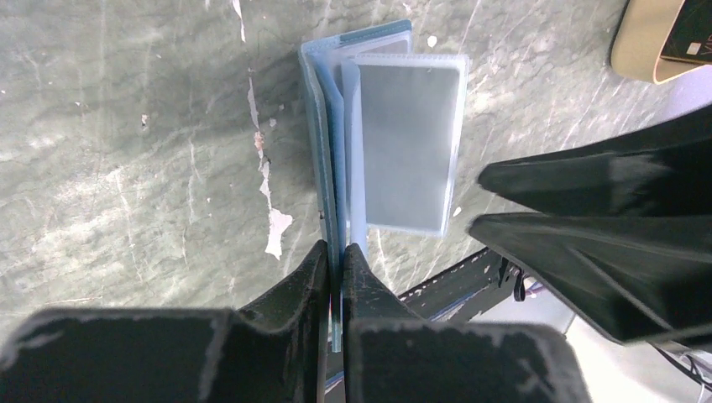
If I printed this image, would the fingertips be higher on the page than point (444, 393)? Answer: Yes.
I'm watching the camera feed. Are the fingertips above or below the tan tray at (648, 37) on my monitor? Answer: The fingertips appear below the tan tray at (648, 37) in the picture.
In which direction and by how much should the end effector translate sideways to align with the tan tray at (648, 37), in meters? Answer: Around 0.264 m right.
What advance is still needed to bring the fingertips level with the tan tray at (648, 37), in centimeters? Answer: About 23.7 cm along the axis.
